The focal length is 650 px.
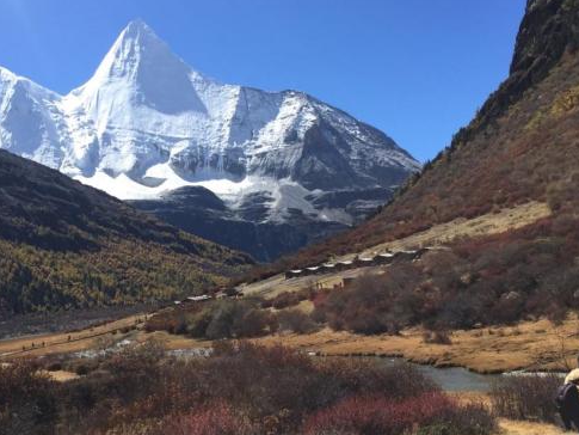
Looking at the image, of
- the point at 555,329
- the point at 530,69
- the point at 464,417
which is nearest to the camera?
the point at 464,417

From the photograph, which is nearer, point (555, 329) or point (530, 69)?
point (555, 329)

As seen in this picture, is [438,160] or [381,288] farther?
[438,160]

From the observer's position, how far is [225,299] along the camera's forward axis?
4797 cm

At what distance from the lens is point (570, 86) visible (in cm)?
6532

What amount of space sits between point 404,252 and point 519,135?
2634cm

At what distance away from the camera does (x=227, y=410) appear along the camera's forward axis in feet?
41.5

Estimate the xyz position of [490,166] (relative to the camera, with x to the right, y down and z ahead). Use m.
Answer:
(18.59, -4.65, 60.25)

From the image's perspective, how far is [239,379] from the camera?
52.7 ft

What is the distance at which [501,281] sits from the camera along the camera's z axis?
30.3 metres

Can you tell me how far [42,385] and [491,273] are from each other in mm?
22403

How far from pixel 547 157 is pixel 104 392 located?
4354 cm

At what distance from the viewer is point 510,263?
104 feet

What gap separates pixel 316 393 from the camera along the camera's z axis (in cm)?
1471

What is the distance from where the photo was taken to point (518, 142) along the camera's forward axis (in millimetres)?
60982

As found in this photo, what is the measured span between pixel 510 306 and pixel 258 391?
17583 millimetres

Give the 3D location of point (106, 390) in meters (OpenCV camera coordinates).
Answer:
(-4.86, 4.60, 16.96)

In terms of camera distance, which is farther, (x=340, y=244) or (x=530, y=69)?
(x=530, y=69)

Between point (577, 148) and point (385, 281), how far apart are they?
848 inches

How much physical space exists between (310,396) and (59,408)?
6421mm

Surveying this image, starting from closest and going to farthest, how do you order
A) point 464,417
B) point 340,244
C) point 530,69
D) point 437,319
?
point 464,417
point 437,319
point 340,244
point 530,69

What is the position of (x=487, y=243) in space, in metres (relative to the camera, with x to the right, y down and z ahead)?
(11.18, 1.47, 36.40)

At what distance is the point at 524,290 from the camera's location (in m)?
29.4
